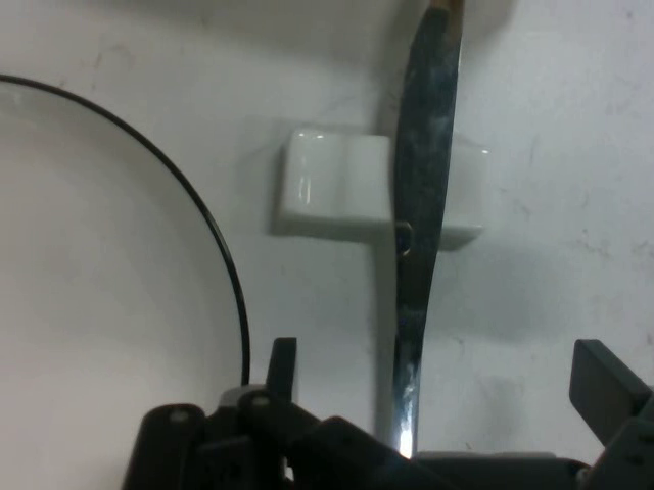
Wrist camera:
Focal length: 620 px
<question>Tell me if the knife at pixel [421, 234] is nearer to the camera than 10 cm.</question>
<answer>No.</answer>
